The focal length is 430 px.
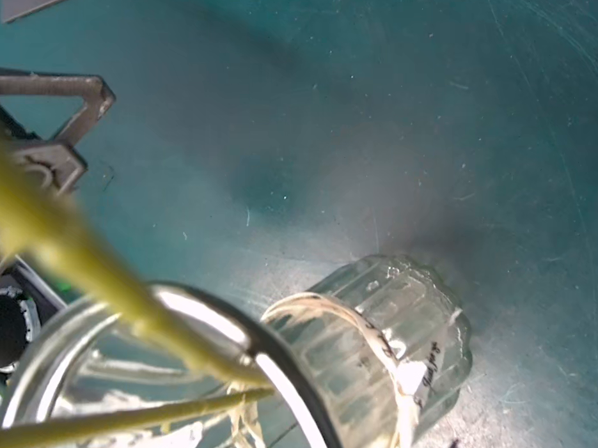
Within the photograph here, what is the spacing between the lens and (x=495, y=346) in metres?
0.255

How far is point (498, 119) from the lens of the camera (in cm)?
26.2

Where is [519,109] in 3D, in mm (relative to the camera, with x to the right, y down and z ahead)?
(141, -68, 256)

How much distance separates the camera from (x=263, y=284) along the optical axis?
0.334 meters

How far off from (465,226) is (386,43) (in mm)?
131

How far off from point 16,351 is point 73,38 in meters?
0.266

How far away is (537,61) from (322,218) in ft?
0.563

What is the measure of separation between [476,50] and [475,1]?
30 mm

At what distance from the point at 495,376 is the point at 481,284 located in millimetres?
55

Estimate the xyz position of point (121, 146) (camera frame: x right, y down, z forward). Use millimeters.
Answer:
(-147, -61, 407)

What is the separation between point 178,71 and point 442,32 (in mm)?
216

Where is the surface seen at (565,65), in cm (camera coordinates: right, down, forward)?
(16.6, -9.2, 24.6)

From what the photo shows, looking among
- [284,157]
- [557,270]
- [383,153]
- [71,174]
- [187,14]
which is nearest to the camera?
[71,174]

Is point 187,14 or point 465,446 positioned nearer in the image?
point 465,446

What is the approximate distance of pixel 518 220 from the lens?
0.830 feet

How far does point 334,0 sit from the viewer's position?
32.0 cm

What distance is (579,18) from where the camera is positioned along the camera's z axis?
0.243 meters

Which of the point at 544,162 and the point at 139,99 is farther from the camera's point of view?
the point at 139,99

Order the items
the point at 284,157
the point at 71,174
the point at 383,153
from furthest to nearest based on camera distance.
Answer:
the point at 284,157 > the point at 383,153 > the point at 71,174

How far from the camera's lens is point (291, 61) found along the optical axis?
0.333 meters

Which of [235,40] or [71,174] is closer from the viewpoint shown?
[71,174]

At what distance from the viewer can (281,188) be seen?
33.1cm

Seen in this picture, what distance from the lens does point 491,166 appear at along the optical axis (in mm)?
262
